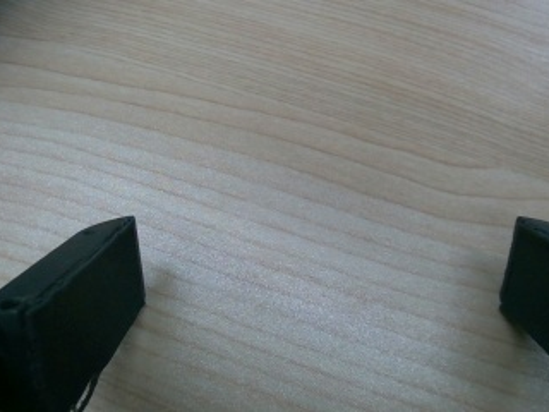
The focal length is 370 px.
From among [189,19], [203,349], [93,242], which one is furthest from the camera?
[189,19]

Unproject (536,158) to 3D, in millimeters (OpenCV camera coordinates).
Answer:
(82, -15, 113)

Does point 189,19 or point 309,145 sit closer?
point 309,145

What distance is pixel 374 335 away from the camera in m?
0.092

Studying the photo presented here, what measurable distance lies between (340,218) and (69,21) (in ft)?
0.432

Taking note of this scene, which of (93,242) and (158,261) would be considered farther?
(158,261)

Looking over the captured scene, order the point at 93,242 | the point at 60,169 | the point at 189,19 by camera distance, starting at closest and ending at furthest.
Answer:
the point at 93,242 → the point at 60,169 → the point at 189,19

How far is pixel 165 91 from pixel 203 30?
0.108 feet

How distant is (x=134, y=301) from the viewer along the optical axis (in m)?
0.079

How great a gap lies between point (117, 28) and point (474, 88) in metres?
0.134

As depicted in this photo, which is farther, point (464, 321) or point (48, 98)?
point (48, 98)

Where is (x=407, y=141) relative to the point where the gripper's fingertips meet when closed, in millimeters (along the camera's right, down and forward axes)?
(29, -27, 5)

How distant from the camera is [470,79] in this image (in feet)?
0.420

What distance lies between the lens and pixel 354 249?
4.02 inches

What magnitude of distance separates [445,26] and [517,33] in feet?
0.090

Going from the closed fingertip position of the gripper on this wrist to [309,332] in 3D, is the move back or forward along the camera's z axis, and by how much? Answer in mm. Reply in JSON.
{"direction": "back", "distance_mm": 19}

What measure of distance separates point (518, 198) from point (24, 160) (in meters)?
0.151

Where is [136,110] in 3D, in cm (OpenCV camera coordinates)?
(-4.6, -3.2, 12.6)

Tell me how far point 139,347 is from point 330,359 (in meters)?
0.047

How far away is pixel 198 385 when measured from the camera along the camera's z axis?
89 mm

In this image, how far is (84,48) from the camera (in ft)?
0.461

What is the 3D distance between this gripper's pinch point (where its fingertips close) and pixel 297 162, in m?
0.021

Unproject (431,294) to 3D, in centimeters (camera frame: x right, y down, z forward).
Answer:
(4.1, 2.3, 9.6)

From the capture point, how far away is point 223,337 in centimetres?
9.3

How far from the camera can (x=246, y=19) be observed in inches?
5.72

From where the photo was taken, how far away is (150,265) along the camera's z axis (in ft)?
0.336

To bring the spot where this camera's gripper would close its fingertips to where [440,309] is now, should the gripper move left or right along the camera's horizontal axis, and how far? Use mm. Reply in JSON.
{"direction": "right", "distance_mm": 29}
